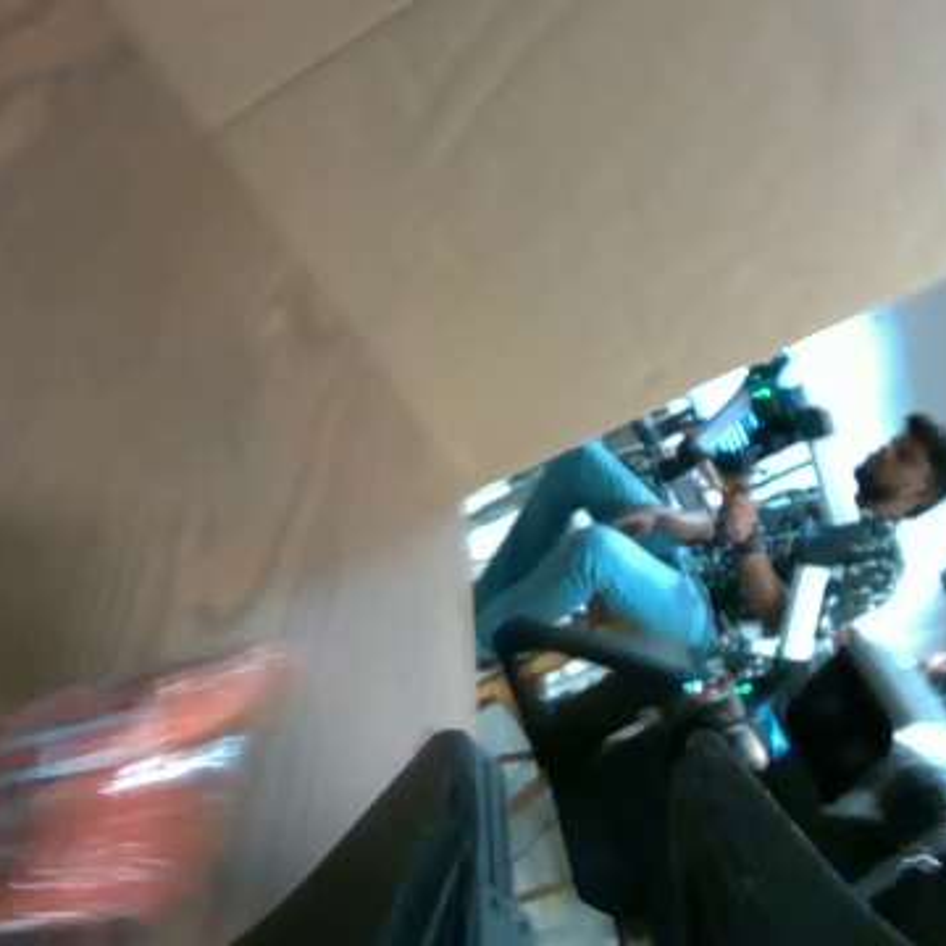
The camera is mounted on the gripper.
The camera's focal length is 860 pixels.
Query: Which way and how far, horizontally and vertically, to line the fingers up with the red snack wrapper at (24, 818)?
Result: Approximately 6.6 inches left and 5.5 inches down.
